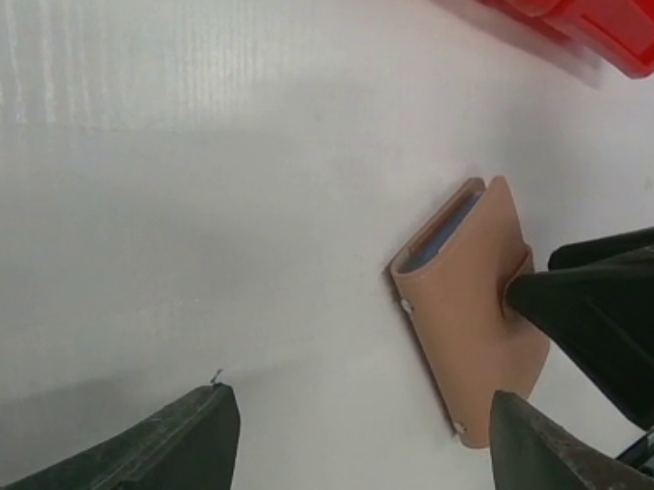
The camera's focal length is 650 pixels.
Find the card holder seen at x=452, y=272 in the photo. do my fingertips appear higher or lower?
Lower
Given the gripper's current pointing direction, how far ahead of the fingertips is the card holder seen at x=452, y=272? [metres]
0.101 m
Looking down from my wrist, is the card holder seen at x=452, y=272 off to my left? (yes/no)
No
